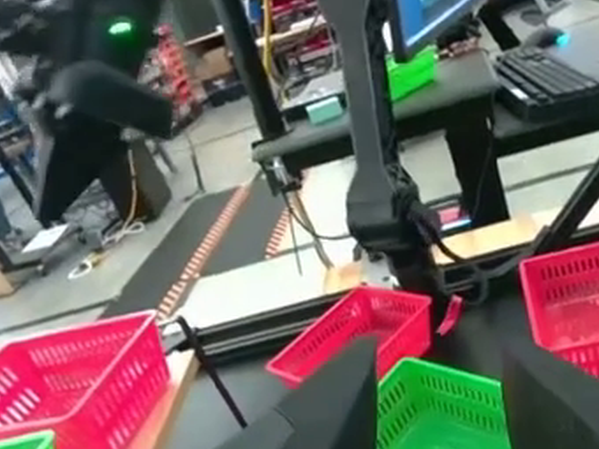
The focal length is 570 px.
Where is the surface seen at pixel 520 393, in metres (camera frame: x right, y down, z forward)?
(0.035, 0.027, 0.085)

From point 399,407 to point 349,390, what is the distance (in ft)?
1.542

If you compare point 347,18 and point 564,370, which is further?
point 347,18

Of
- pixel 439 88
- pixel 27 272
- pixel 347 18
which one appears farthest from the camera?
pixel 27 272

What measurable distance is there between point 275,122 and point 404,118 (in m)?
0.240

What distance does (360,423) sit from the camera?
3.00 inches

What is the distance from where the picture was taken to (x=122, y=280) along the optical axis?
323.6cm

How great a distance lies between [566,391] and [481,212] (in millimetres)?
1037

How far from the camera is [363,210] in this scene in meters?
0.624

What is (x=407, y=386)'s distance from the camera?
0.521 m

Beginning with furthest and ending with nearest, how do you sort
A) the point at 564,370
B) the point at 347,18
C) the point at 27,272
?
1. the point at 27,272
2. the point at 347,18
3. the point at 564,370

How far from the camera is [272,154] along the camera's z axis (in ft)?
3.399

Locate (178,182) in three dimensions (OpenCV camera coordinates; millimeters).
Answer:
(-917, -321, 4676)

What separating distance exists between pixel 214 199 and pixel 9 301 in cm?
135.2

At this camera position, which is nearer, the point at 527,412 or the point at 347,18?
the point at 527,412

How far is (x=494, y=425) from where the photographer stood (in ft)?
1.553

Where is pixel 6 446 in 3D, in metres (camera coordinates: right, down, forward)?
(-0.175, 0.134, 0.364)

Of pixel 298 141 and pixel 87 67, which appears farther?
pixel 298 141

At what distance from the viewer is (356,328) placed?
68.1 cm

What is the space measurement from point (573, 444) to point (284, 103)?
1.094 m

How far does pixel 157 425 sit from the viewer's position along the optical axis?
0.445m

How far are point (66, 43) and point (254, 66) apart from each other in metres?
0.680

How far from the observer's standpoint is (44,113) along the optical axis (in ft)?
1.233
